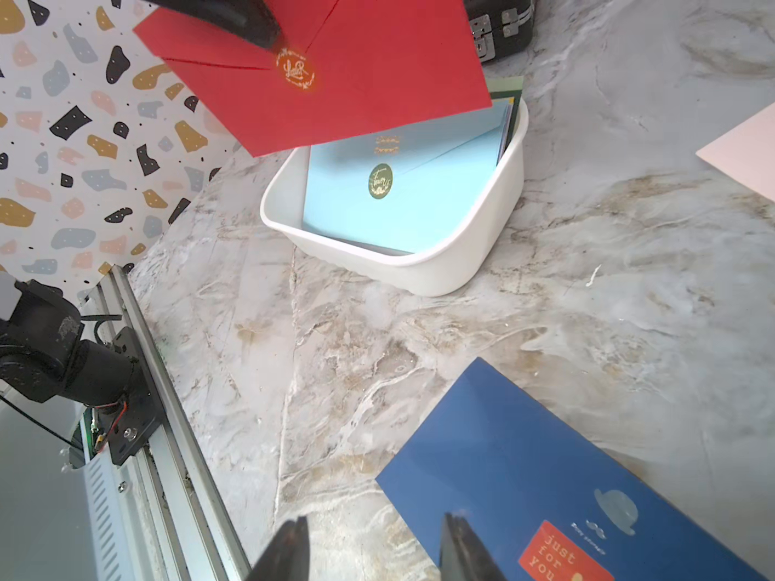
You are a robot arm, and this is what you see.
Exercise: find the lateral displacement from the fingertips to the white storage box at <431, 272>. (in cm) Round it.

4 cm right, roughly.

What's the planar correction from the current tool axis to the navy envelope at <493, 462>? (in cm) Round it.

You'd move 7 cm right and 8 cm down.

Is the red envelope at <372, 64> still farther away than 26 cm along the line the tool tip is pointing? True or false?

False

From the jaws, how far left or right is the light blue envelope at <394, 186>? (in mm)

It comes to 15 mm right.

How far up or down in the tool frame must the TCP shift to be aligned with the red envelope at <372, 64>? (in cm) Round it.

Shift 12 cm up.

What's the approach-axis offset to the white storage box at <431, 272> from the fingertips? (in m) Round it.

Approx. 0.19 m.

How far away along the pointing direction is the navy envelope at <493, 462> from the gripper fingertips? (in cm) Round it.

11 cm ahead.

